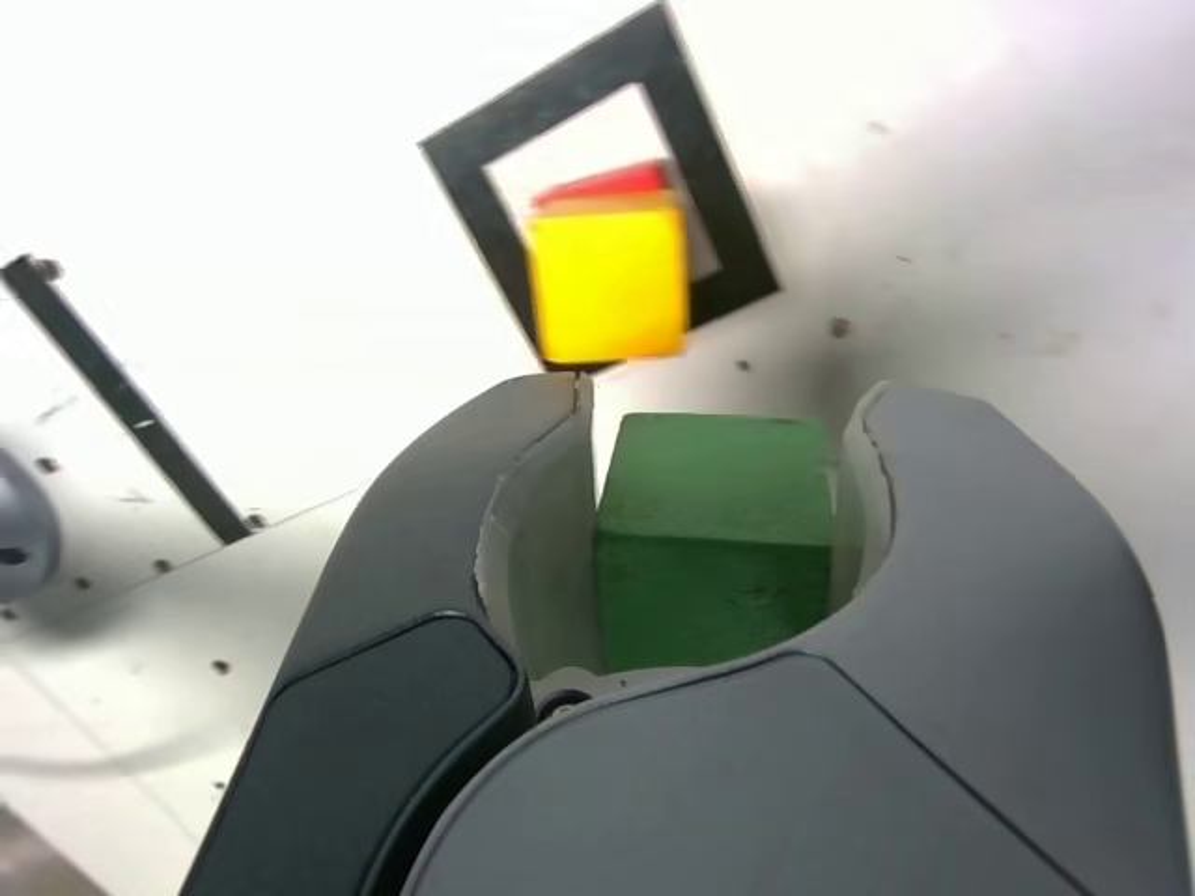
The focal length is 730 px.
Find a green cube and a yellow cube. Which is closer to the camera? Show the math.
Green cube: pixel (716, 514), depth ≈ 11.9 cm
Yellow cube: pixel (607, 260), depth ≈ 19.2 cm
Compare the depths: 11.9 < 19.2
Closer to the camera: green cube
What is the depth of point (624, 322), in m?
0.198
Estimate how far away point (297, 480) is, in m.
0.333
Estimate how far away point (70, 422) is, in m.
0.332
